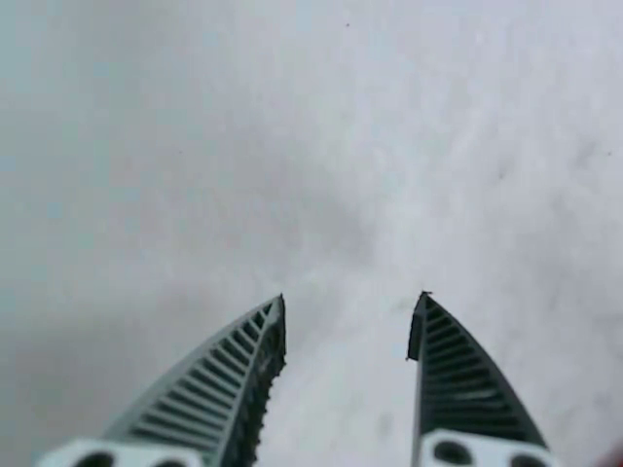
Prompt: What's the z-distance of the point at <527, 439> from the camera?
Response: 8 centimeters.

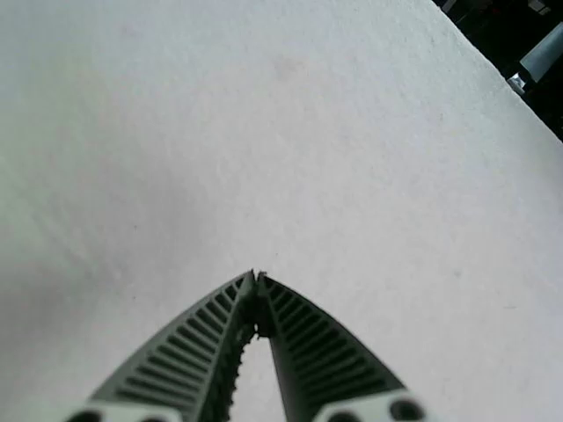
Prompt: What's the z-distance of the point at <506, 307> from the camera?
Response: 23 centimeters.

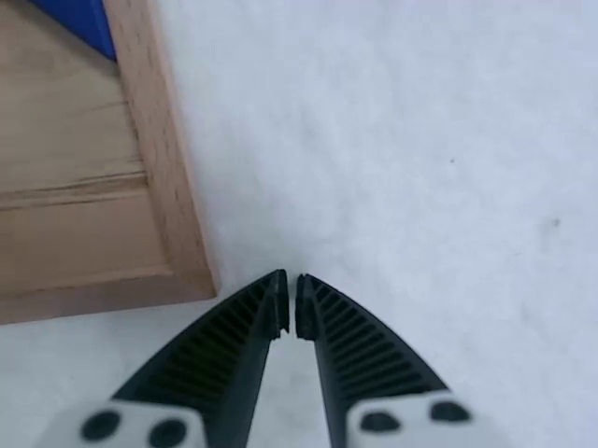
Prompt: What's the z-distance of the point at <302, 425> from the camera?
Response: 14 centimeters.

